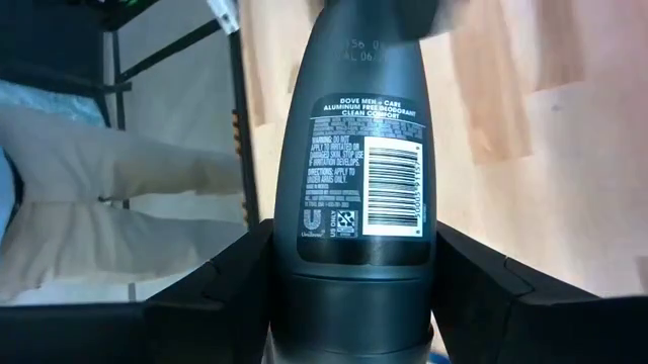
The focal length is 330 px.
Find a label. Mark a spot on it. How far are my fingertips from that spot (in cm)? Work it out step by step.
Where the fingertips would meet: pixel (353, 236), depth ≈ 10.9 cm
Label: pixel (362, 197), depth ≈ 7.3 cm
Forward = object depth - fingertip depth = 7.3 - 10.9 = -3.6 cm
Right of the fingertips ≈ -0.1 cm
Down from the fingertips ≈ -1.5 cm
Straight-line distance = √(forward² + right² + down²) = √((-3.6)² + (-0.1)² + (-1.5)²) = 3.9 cm
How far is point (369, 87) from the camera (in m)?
0.078
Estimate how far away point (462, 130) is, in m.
0.277
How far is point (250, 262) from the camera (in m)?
0.074
